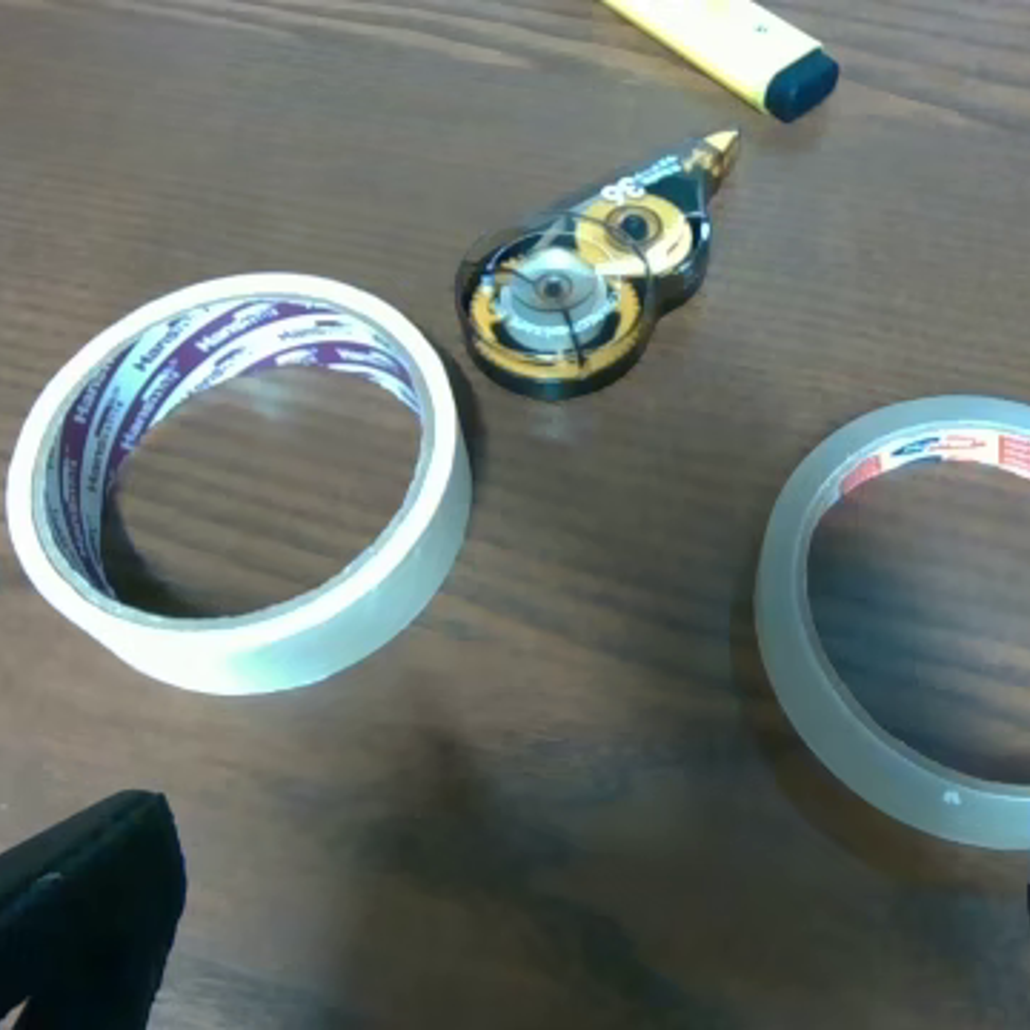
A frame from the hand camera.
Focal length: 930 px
Looking at this photo, is the white tape roll at [244, 324] or the yellow highlighter farther from where the picture was taken? Tell me briefly.

I'd go with the yellow highlighter.

I'm wondering whether the white tape roll at [244, 324] is less wide than 0.2 m. Return a boolean.

True

What's the real length of the black-and-gold correction-tape dispenser at [570, 281], longest dimension? Tell me briefly.

Best guess, 0.068 m.

